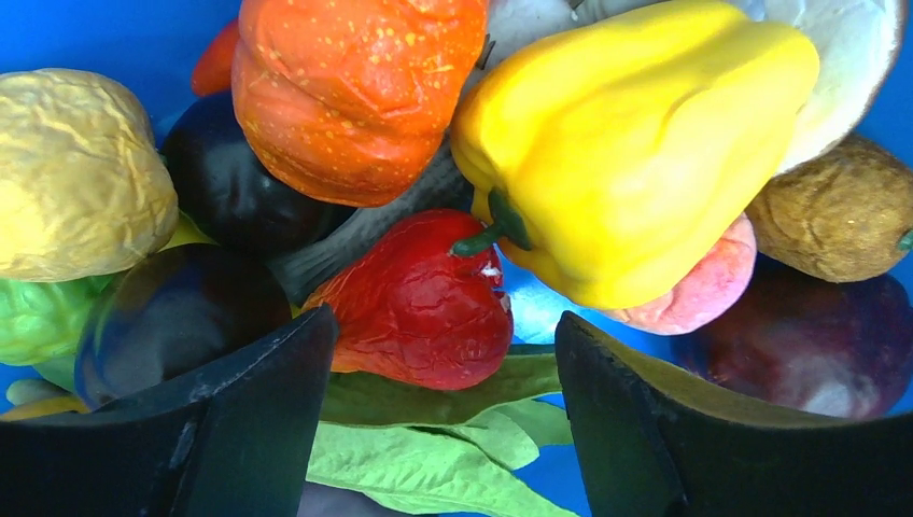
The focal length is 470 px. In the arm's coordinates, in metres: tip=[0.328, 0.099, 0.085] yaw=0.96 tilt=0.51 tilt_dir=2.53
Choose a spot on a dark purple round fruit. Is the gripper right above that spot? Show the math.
Dark purple round fruit: pixel (198, 302)
Where the gripper would land: (442, 321)
Gap right in the image ≈ -0.068 m
Gap up in the image ≈ 0.015 m
Image right, in the arm's axes = (cos(yaw), sin(yaw)) = (cos(0.96), sin(0.96)) = (0.574, 0.819)
Image up, in the arm's axes = (-sin(yaw), cos(yaw)) = (-0.819, 0.574)
Move = gap right * image right + gap up * image up = -0.068 * (0.574, 0.819) + 0.015 * (-0.819, 0.574) = (-0.051, -0.047) m
Goal = tip + move = (0.328, 0.099) + (-0.051, -0.047) = (0.277, 0.052) m
Length of the move = sqrt((-0.051)^2 + (-0.047)^2) = 0.069 m
Lined up (within 0.02 m)? 0.069 >= 0.02, so no
